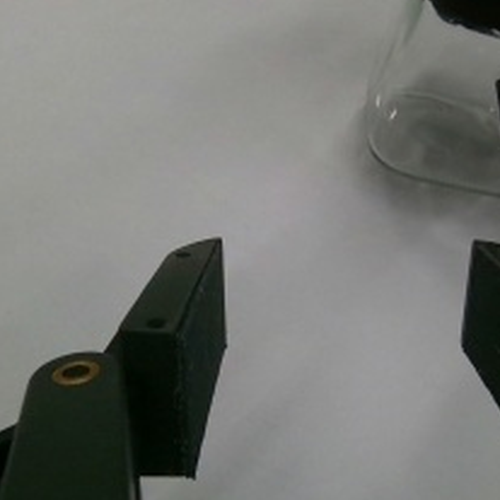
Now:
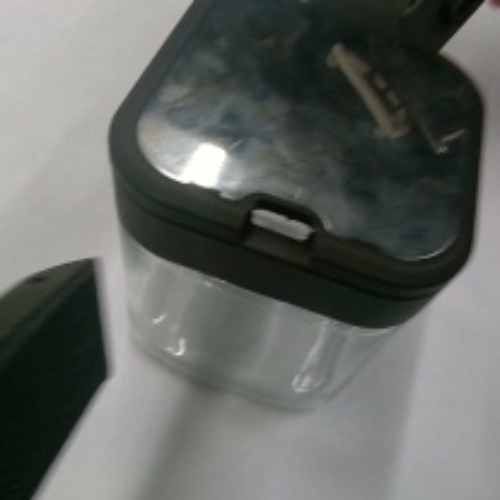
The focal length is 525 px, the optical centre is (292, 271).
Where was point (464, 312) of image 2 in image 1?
out of view
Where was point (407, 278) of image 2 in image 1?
moved
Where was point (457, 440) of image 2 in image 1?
out of view
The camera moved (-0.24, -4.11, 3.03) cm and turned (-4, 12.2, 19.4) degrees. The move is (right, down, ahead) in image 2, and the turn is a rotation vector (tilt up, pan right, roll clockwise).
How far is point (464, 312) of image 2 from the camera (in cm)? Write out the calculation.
In image 1: out of view, so can't triangulate
Depth by eye ≈ 19.6 cm
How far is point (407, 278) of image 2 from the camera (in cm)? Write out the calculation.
In image 1: it moved, so can't triangulate
Depth by eye ≈ 9.4 cm
